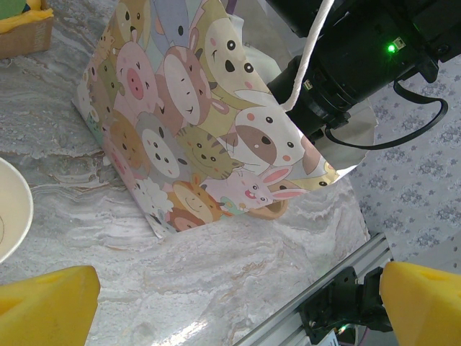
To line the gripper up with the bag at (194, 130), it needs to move 1.3 inches to the left.
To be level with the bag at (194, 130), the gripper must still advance 5.4 inches.
